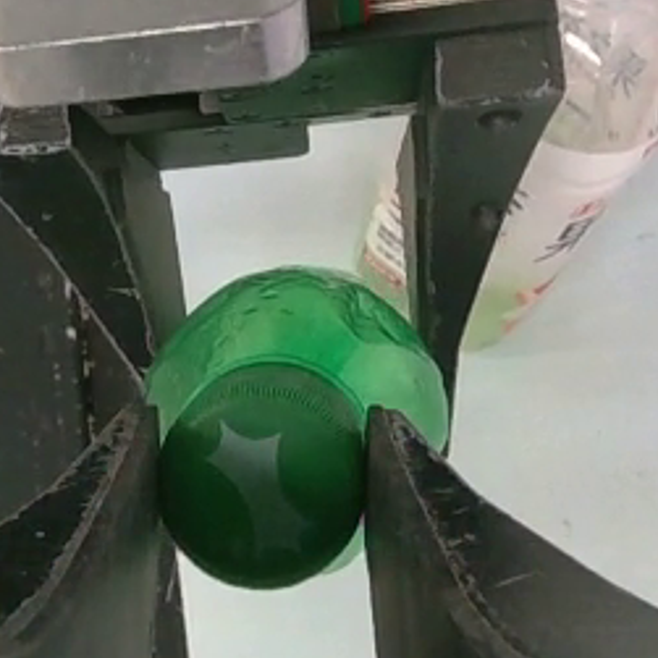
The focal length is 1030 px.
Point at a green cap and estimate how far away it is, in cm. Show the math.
Location: (263, 460)
Endpoints: (262, 365), (262, 585)
Size in the image = 585 - 365 = 220 px
Real size: about 3.0 cm
Depth = focal length * real size / size in the image = 1030 * 3.0 / 220 = 14.0 cm
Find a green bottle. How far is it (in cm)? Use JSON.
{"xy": [268, 384], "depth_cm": 14.4}
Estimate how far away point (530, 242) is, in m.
0.342
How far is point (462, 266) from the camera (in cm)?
21.7
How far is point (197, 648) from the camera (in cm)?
40.8
